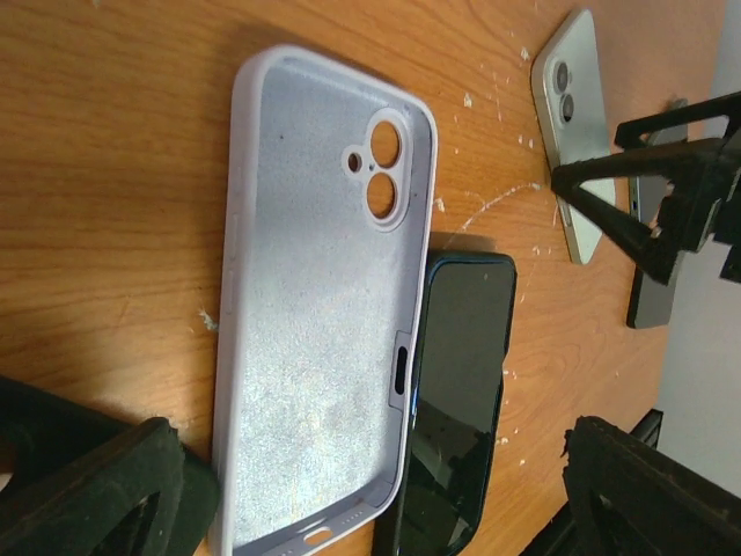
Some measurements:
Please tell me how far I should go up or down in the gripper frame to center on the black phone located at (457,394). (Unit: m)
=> down: 0.059
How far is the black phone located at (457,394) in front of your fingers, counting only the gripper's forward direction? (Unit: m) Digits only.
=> 0.090
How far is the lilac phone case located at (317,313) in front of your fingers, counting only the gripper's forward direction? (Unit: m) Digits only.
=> 0.055
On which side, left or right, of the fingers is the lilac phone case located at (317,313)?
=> left
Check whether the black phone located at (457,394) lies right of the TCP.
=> yes
